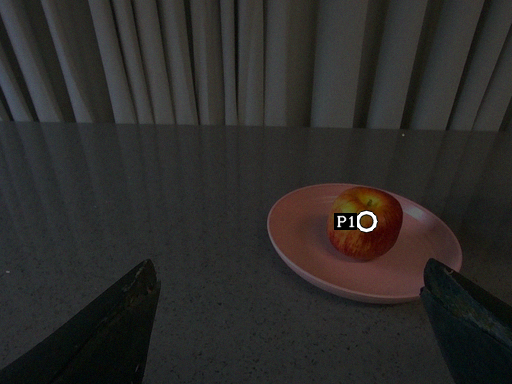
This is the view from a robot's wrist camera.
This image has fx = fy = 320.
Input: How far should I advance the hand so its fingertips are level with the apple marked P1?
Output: Approx. 163 millimeters
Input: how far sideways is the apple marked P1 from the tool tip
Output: 92 millimeters right
